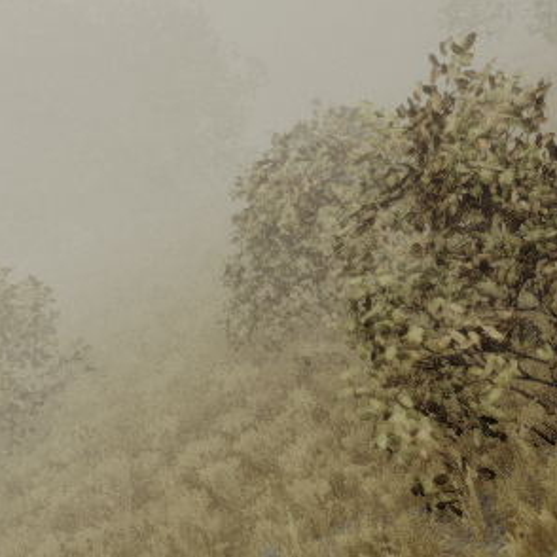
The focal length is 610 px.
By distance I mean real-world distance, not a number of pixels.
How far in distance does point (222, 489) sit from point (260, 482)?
490 mm

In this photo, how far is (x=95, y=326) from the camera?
16892 millimetres

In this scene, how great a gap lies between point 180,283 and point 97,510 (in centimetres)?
1026

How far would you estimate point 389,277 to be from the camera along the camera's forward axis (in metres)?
5.27

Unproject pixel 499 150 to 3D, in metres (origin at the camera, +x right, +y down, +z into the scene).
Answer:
(1.93, -1.15, 5.29)

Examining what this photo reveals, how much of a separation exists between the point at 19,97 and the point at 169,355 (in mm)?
23568

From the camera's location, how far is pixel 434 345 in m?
5.10

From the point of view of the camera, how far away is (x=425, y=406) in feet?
17.3

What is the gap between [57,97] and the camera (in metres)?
29.6

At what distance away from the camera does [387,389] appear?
5.31m

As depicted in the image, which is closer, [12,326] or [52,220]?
[12,326]

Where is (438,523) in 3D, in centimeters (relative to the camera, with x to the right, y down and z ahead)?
(137, 206, 575)

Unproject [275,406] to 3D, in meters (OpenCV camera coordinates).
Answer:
(-0.06, 1.70, 8.86)

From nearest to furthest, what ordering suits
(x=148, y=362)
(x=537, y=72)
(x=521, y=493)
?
(x=521, y=493)
(x=148, y=362)
(x=537, y=72)

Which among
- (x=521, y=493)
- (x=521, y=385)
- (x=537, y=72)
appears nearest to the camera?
(x=521, y=493)

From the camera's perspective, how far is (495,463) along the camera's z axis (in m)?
6.06

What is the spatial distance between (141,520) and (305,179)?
16.6 feet

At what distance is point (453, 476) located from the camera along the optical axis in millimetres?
5822

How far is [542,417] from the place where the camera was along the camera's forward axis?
6.19 metres

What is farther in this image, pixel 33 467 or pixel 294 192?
pixel 33 467

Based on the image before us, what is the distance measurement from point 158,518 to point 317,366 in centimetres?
319

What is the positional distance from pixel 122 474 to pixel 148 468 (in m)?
0.34

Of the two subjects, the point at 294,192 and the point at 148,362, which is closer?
the point at 294,192
